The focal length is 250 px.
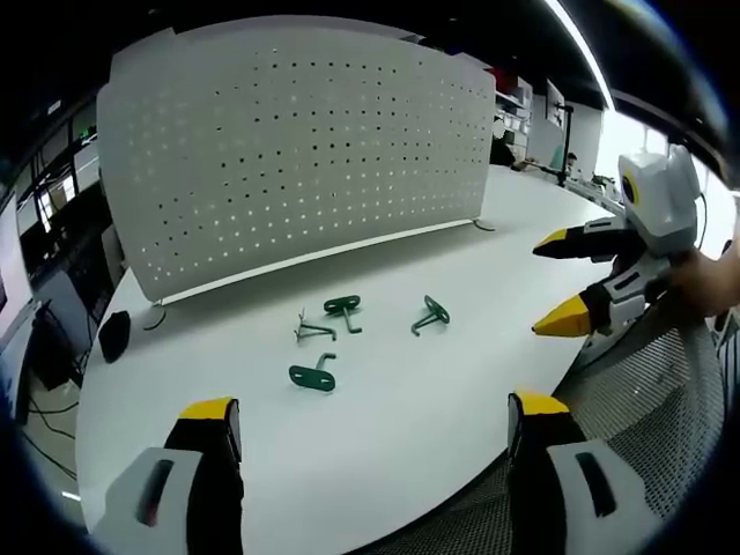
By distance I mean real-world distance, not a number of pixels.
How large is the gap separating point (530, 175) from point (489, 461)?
2.06 meters

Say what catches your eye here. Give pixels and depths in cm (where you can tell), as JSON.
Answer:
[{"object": "bare metal hook", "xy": [311, 332], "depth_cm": 27.0}, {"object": "white perforated mounting plate", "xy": [290, 152], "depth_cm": 28.5}, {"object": "grey mesh chair", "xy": [646, 394]}, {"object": "round white table", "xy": [382, 464], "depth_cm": 15.6}]

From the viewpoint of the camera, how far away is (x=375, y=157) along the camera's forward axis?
0.35m

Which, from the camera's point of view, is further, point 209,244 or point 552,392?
point 209,244

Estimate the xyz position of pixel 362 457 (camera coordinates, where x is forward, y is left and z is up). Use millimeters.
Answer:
(160, 8, -137)

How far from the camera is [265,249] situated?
346 millimetres

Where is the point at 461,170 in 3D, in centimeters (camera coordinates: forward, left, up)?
(44.3, -18.6, 23.7)

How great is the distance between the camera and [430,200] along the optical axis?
0.45 m

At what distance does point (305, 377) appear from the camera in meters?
0.21

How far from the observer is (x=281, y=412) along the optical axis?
7.45 inches

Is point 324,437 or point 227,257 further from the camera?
point 227,257

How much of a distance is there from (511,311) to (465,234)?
241 millimetres

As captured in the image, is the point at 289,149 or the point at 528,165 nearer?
the point at 289,149

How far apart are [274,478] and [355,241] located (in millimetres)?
367

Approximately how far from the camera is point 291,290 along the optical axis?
33.1 centimetres

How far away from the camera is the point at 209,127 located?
0.21m

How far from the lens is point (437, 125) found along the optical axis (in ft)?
1.18

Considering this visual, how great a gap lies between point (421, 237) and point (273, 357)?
13.66 inches
